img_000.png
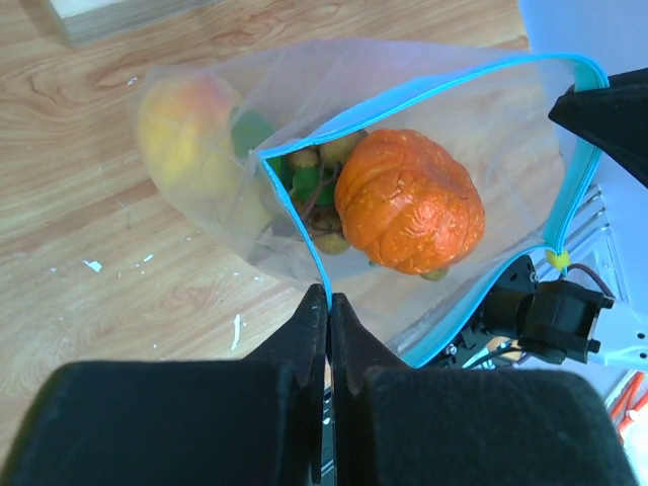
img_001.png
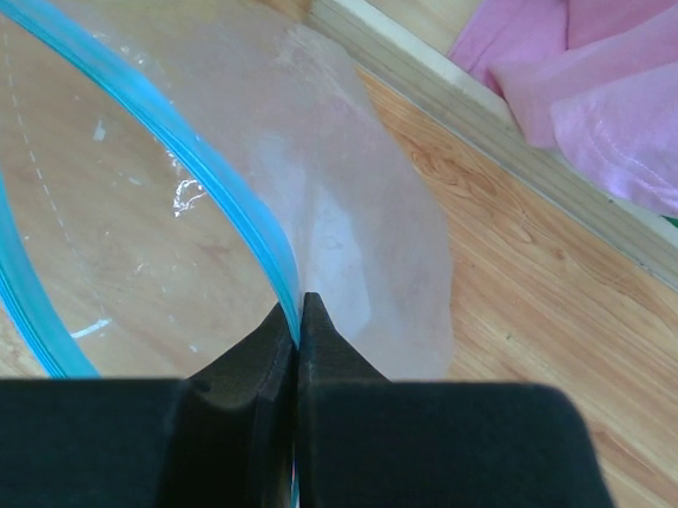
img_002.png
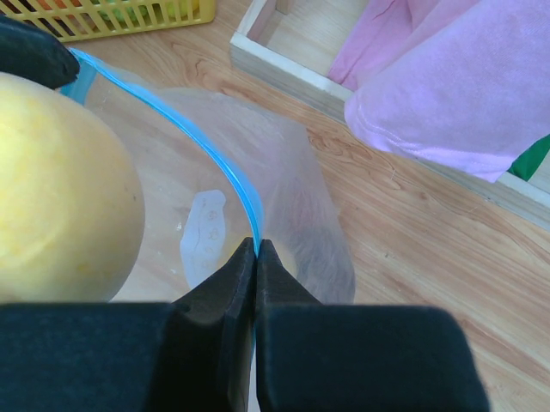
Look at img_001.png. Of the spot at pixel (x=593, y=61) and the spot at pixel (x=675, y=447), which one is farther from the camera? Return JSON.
{"estimate": "spot at pixel (x=675, y=447)"}
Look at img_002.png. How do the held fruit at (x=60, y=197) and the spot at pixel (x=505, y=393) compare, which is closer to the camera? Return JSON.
{"estimate": "held fruit at (x=60, y=197)"}
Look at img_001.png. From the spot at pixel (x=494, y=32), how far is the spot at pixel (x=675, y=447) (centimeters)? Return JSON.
{"estimate_cm": 40.4}
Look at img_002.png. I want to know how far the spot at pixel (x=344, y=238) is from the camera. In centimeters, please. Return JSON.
{"estimate_cm": 40.1}
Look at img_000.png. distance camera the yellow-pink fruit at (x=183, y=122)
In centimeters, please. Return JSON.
{"estimate_cm": 33.9}
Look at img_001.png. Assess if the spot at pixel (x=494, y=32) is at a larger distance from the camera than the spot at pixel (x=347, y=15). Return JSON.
{"estimate": true}
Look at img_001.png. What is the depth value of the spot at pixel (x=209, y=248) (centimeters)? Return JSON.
{"estimate_cm": 32.9}
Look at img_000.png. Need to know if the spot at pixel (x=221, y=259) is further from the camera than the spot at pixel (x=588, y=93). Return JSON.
{"estimate": true}
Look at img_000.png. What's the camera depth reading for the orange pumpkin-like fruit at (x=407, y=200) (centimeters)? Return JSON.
{"estimate_cm": 17.7}
